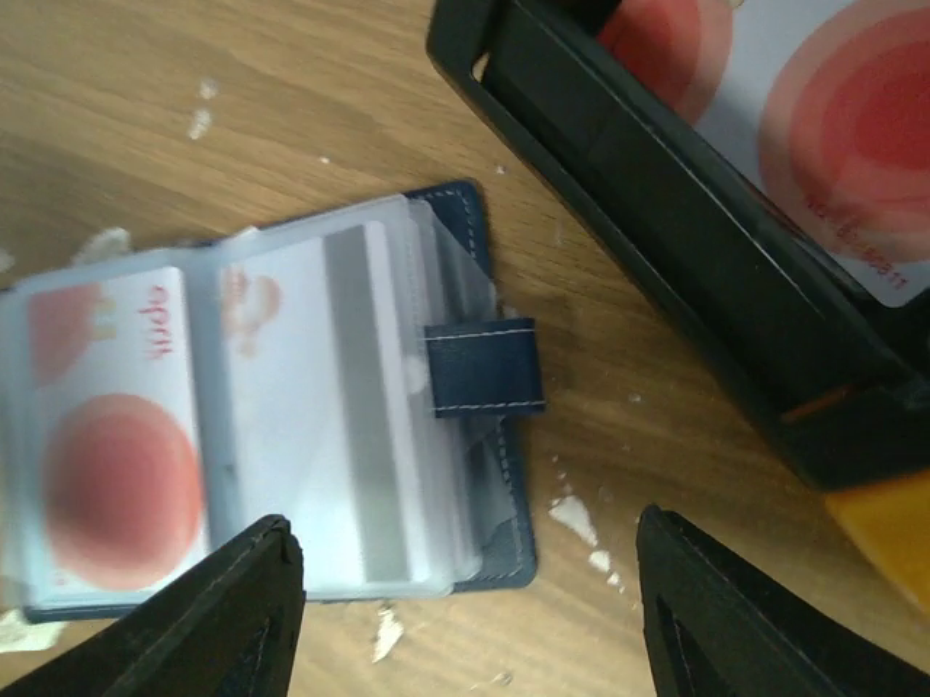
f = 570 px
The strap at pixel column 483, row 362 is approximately 0.024 metres in width.
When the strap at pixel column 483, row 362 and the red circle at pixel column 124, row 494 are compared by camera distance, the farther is the red circle.
